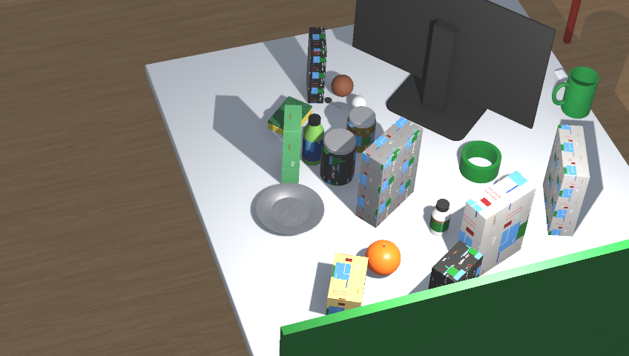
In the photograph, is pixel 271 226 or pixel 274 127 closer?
pixel 271 226

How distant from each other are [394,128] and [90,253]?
127.5cm

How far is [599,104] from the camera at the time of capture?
441.5cm

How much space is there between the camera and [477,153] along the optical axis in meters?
3.23

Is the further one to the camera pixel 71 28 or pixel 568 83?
pixel 71 28

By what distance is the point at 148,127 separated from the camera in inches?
167.39

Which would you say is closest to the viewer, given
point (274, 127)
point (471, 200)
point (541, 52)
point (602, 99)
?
point (471, 200)

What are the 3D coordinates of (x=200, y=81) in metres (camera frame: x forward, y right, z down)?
(3.376, -0.289, -0.244)

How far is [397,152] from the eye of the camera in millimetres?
2947

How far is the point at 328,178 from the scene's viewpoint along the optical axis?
3140mm

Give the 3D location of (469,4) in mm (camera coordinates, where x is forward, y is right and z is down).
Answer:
(3073, 357, -402)

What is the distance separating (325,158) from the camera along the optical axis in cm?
310.1

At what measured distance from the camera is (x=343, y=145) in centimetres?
307.9

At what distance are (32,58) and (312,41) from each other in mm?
1529

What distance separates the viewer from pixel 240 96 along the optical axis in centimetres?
334.8

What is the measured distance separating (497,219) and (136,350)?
4.140 ft

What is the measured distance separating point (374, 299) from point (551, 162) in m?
0.54
